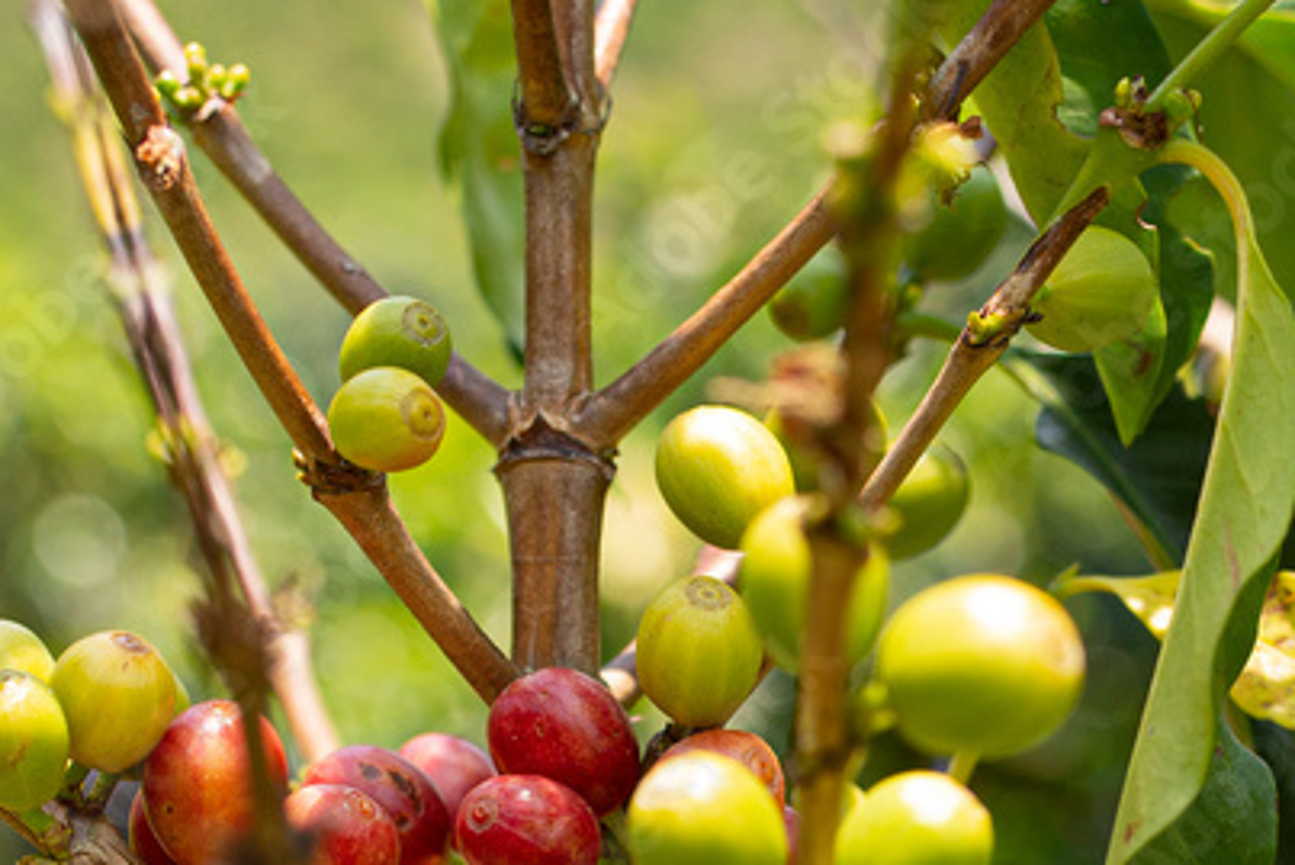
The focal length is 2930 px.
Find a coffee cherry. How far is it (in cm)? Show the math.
Pixel: (981, 667)
Endpoints: (878, 673), (1087, 660)
Span in the image = √((1087 - 878)² + (673 - 660)²) = 209 px
Real span ≈ 1.4 cm
Distance from the camera = focal length · real span / span in the image = 2930 · 1.4 / 209 = 19.6 cm
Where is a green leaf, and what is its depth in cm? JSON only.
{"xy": [1190, 744], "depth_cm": 22.1}
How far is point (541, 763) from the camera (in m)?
0.245
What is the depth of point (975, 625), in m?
0.201
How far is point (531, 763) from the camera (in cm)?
24.6
